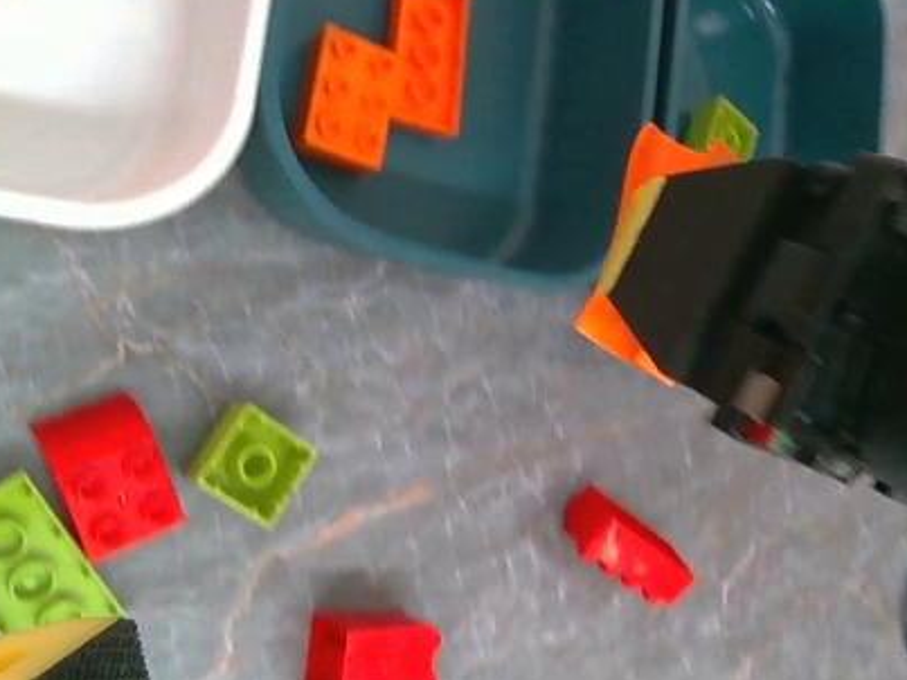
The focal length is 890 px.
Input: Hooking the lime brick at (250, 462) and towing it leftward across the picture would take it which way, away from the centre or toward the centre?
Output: away from the centre
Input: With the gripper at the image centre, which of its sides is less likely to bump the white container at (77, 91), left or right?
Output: right
